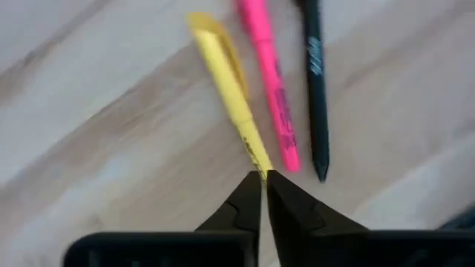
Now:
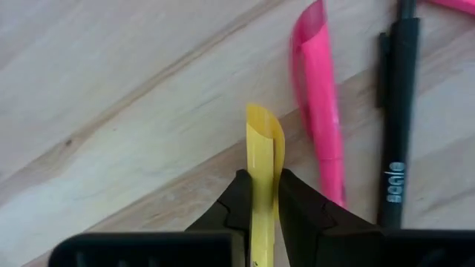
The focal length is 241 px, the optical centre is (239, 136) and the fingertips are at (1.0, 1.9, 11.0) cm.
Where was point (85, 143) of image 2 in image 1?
[47, 58]
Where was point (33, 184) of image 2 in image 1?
out of view
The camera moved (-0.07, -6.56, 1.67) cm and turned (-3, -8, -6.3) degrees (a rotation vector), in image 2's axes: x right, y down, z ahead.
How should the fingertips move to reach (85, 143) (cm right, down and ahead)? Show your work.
In image 1: (47, 58)
Lens distortion: small
With the camera's turn undone = (47, 58) rotated by (3, 8, 6.3) degrees = (103, 34)
Parallax in y = 34 - 143 = -109 px
Pixels from centre = 34 - 136 = -102 px
Depth = (focal length × move down - pixels from centre × move ahead) / parallax = (241 × (-6.56) - (-102) × 1.67) / (-109) = (-1580.96 - (-170.34)) / (-109) = -1410.62 / (-109) = 12.9 cm
Right of the camera = (x - centre x) × depth / focal length = (85 - 239) × 12.9 / 241 = -8.2 cm
Down from the camera = (y - centre y) × depth / focal length = (143 - 136) × 12.9 / 241 = 0.4 cm
From the fingertips = (right, down, depth) - fingertips = (-8.2, 0.4, 12.9) - (1.0, 1.9, 11.0) = (-9.2, -1.5, 1.9) cm
Between the fingers? no
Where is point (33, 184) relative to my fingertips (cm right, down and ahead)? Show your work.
In image 1: out of view, so can't triangulate
Estimated depth ≈ 14.2 cm
Right of the camera ≈ -12.3 cm
Down from the camera ≈ 2.9 cm
From the fingertips = (right, down, depth) - fingertips = (-12.3, 2.9, 14.2) - (1.0, 1.9, 11.0) = (-13.3, 1.0, 3.2) cm
Between the fingers? no
